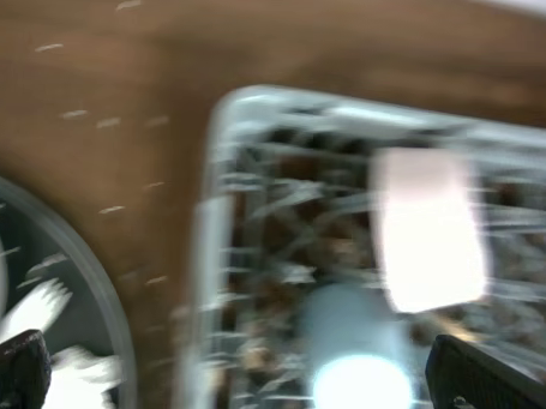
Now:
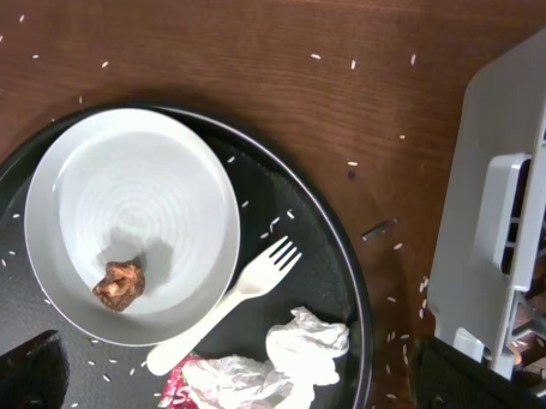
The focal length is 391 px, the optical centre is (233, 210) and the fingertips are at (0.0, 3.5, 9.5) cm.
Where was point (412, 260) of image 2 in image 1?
[168, 291]
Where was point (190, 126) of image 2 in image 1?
out of view
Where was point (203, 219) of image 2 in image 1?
out of view
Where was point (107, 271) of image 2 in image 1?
out of view
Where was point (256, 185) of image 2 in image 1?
[23, 230]
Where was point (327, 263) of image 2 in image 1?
[95, 301]
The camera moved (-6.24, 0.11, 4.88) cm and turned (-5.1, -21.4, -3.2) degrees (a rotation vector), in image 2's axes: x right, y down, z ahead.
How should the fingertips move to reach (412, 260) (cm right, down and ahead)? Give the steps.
Match in image 1: (168, 291)
Lens distortion: small
Without the rotation = (168, 291) rotated by (5.1, 21.4, 3.2) degrees = (312, 256)
Disparity in x = 312 - 412 = -100 px
Pixels from centre = 312 - 233 = 79 px
Depth = (focal length * move right - pixels from centre * move ahead) / disparity = (391 * (-6.24) - 79 * 4.88) / (-100) = (-2439.84 - 385.52) / (-100) = -2825.36 / (-100) = 28.3 cm
Right of the camera: about 13.1 cm
Down from the camera: about 3.7 cm
Offset = (right, down, depth) - fingertips = (13.1, 3.7, 28.3) - (0.0, 3.5, 9.5) = (13.1, 0.2, 18.8) cm
Is that point where the fingertips would close? no
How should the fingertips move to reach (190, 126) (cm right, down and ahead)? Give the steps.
Match in image 1: out of view, so can't triangulate
Depth by eye: about 30.5 cm
Right of the camera = (x - centre x) * depth / focal length = (190 - 233) * 30.5 / 391 = -3.4 cm
Down from the camera = (y - centre y) * depth / focal length = (126 - 210) * 30.5 / 391 = -6.6 cm
Offset = (right, down, depth) - fingertips = (-3.4, -6.6, 30.5) - (0.0, 3.5, 9.5) = (-3.4, -10.1, 21.0) cm
Is that point where the fingertips would close? no
